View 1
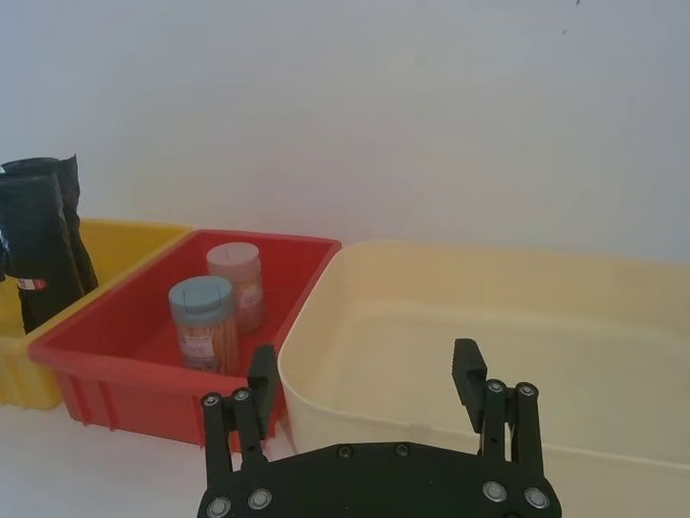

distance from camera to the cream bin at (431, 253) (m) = 0.45
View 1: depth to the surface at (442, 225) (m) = 0.53
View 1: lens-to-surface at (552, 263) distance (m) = 0.43
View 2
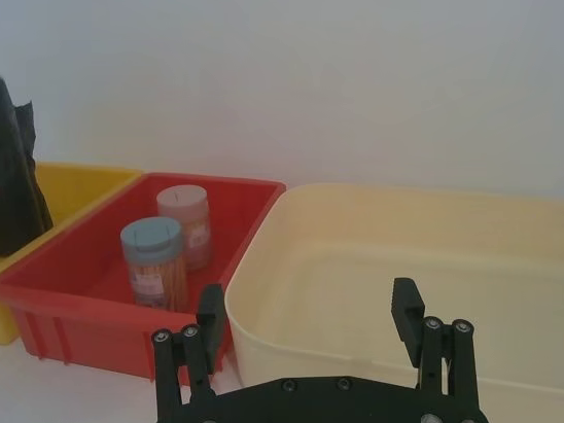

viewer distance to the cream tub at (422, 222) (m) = 0.45
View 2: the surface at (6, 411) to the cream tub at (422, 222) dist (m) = 0.40
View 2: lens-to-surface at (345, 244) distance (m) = 0.47
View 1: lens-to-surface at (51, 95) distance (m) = 0.57
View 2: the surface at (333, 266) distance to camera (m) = 0.45
